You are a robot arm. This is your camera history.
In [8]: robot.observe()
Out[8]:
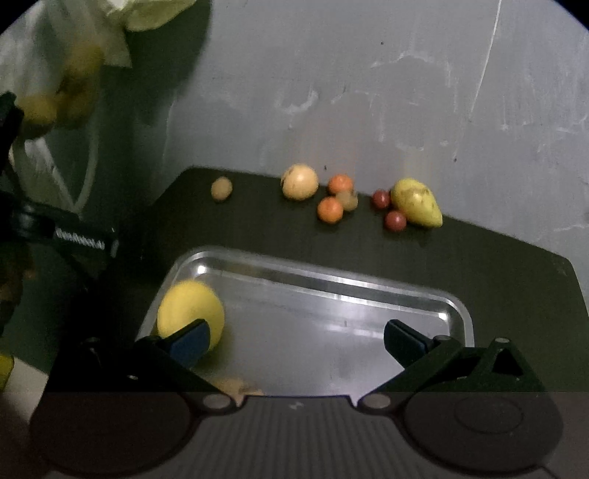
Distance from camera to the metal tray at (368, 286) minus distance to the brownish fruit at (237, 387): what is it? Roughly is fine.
by 8 cm
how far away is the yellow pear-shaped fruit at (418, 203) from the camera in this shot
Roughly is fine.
Looks like 28 cm.
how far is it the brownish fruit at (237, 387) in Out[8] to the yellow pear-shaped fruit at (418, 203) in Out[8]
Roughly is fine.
About 25 cm apart.
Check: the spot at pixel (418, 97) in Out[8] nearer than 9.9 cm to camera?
no
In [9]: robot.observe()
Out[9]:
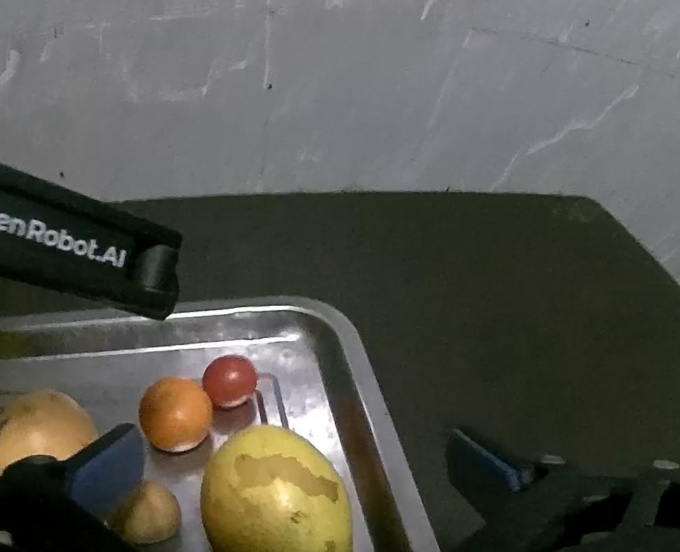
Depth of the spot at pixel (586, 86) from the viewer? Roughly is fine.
Approximately 40 cm.
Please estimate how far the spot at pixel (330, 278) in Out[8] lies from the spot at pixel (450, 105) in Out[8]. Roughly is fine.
~23 cm
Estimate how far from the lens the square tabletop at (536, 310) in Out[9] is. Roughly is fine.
The depth is 32 cm.
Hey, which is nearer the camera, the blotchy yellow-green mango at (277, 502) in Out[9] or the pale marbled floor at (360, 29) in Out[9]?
I'd say the blotchy yellow-green mango.
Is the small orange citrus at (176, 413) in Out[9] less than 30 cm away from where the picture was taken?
yes
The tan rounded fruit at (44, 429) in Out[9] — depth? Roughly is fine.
Around 16 cm.
